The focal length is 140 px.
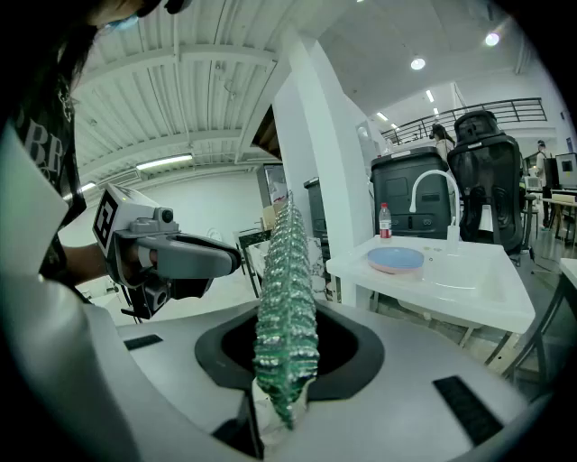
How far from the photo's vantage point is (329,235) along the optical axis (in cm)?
92.7

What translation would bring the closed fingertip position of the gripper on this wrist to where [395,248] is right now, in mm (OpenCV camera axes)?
(544, 34, 486)

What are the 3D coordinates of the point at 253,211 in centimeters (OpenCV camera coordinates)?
(-106.4, -58.3, 387.3)

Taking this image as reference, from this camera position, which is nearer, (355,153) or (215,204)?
(355,153)

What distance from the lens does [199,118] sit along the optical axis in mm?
1660

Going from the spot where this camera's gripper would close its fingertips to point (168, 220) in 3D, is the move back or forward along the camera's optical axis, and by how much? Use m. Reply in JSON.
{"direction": "forward", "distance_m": 0.040}

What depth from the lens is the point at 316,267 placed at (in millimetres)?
1039

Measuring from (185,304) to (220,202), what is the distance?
8.720ft

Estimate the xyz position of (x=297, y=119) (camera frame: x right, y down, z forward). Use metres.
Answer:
(0.106, -1.546, 1.568)

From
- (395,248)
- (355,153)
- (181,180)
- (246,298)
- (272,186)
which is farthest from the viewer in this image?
(181,180)

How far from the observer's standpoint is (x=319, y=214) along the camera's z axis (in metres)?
1.472

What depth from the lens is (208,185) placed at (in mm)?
3321

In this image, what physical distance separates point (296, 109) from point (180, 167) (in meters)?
3.406

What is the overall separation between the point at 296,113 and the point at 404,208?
182.6 cm

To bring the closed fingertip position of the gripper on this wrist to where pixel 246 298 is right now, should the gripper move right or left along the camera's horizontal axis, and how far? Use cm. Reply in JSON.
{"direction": "left", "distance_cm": 64.4}

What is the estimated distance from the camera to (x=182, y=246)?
0.338 ft

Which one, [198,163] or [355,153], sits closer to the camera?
[355,153]

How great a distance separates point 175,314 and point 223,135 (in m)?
3.204

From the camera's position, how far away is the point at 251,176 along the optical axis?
380.1 centimetres

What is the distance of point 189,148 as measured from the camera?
1.872 meters

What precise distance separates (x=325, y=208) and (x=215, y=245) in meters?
0.843

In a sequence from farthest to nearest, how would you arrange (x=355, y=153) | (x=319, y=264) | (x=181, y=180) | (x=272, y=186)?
(x=181, y=180) > (x=272, y=186) > (x=319, y=264) > (x=355, y=153)

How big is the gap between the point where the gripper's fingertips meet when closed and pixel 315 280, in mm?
1033

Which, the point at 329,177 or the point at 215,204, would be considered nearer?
the point at 329,177

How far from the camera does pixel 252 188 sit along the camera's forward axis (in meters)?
3.830

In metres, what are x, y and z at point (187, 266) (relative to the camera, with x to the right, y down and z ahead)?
(-0.091, 0.031, 0.102)

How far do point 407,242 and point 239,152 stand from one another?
11.295 ft
